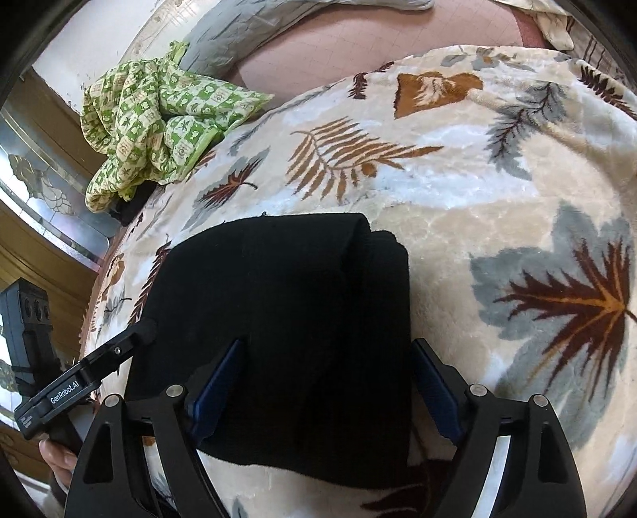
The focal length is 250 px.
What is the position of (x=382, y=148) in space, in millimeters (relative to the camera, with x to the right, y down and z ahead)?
(51, -112, 193)

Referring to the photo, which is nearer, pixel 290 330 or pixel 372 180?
pixel 290 330

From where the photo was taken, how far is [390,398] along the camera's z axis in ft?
0.324

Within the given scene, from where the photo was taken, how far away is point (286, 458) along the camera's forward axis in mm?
91

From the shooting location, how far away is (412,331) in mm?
119

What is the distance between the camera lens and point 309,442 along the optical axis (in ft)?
0.311

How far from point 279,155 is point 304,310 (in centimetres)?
24.1

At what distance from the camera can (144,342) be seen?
5.54 inches

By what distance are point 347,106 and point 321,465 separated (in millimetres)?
362

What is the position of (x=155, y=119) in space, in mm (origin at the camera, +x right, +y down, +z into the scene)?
(-375, -344, 361)

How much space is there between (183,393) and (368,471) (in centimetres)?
8.6

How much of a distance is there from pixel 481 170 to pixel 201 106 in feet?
1.702

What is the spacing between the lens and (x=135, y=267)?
326 mm

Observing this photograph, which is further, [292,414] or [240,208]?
[240,208]

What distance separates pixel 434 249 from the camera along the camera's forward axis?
13.2 cm

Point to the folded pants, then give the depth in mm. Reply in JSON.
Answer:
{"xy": [278, 318], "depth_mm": 115}

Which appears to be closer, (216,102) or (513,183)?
(513,183)

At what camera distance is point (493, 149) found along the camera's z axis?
144mm
